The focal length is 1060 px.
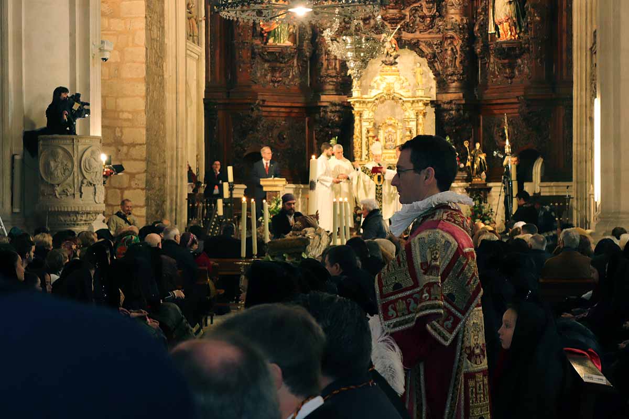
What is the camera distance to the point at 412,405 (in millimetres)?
3557

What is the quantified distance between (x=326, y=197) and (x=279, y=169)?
4.46 m

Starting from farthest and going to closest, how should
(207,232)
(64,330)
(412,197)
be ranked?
(207,232), (412,197), (64,330)

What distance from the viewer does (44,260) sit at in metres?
9.34

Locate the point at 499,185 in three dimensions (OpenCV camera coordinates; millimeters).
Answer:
(4547, -600, 26094)

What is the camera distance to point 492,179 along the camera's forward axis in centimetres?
2655

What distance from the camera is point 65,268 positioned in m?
6.96

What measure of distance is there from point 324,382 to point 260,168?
22.1 meters

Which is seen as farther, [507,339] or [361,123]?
[361,123]

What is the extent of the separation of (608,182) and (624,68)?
1795 mm

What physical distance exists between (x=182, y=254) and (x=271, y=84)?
58.6ft

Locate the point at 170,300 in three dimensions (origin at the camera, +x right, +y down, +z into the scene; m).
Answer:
(-1.12, 0.71, 8.27)

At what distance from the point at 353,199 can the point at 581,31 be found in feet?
21.0

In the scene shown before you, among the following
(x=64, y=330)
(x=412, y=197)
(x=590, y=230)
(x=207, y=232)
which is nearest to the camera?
(x=64, y=330)

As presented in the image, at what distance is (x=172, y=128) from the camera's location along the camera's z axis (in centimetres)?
2222

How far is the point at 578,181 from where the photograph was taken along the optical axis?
23.3m

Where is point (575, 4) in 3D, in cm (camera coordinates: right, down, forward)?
(594, -465, 2411)

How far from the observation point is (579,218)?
2344 cm

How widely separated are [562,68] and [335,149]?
325 inches

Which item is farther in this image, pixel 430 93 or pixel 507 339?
pixel 430 93

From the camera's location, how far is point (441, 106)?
27.4 metres

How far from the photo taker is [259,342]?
1691 mm
